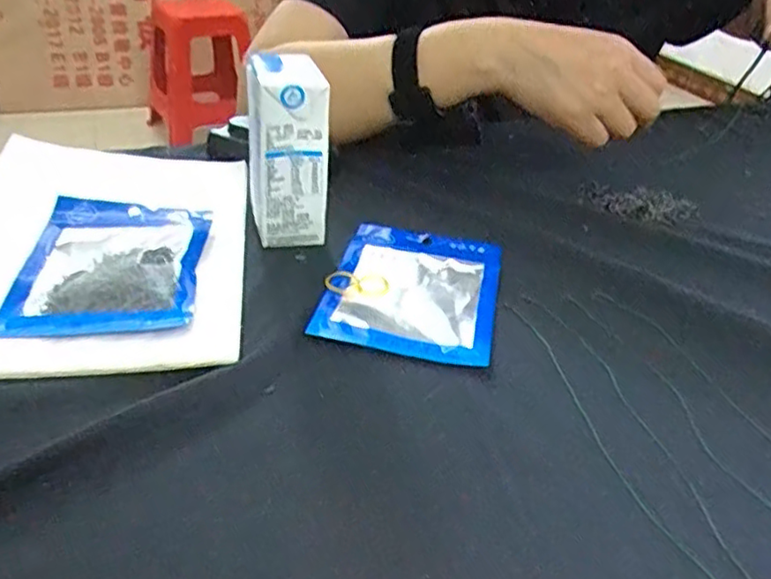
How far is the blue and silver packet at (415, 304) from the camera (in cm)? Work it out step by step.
Edges: (326, 280), (495, 308)
Physical span ≈ 10.4 cm
Apparent span = √((495 - 326)² + (308 - 280)²) = 171 px
Focal length ≈ 670 px
Depth = focal length × physical span / apparent span = 670 × 10.4 / 171 = 40.7 cm
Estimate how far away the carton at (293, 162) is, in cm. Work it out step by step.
Edges: (287, 54), (287, 247)
Physical span ≈ 12.2 cm
Apparent span = 247 - 54 = 193 px
Depth = focal length × physical span / apparent span = 670 × 12.2 / 193 = 42.4 cm
